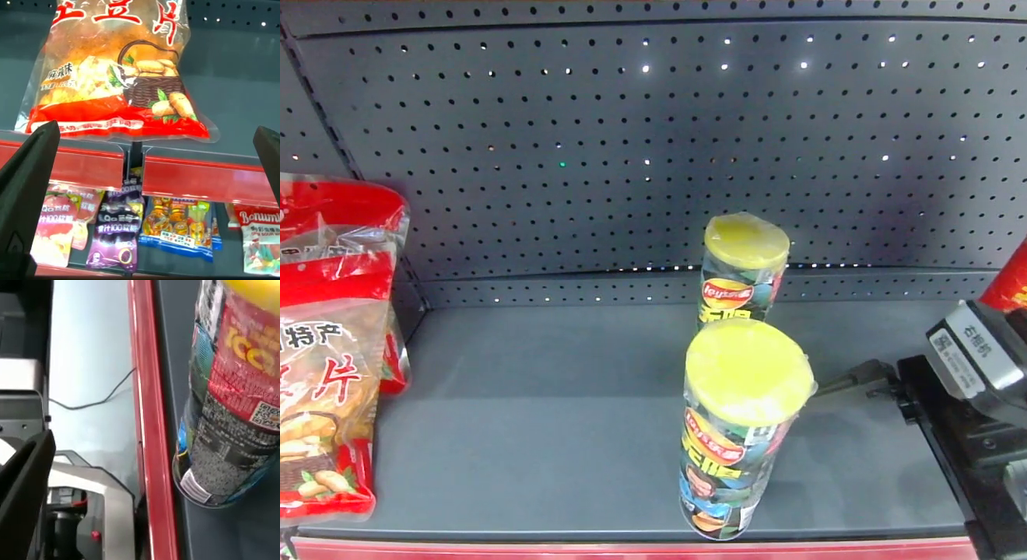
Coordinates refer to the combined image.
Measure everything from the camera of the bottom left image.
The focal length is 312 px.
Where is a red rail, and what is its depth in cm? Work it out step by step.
Position in the image: (150, 452)
Edge pixels: (143, 448), (168, 446)
Size in pixels = sqrt((168 - 143)^2 + (448 - 446)^2) = 25 px
True size ≈ 2.5 cm
Depth = focal length * true size / size in pixels = 312 * 2.5 / 25 = 31.2 cm
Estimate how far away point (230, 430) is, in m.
0.124
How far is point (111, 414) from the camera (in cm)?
129.5
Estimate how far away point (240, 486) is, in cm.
18.0
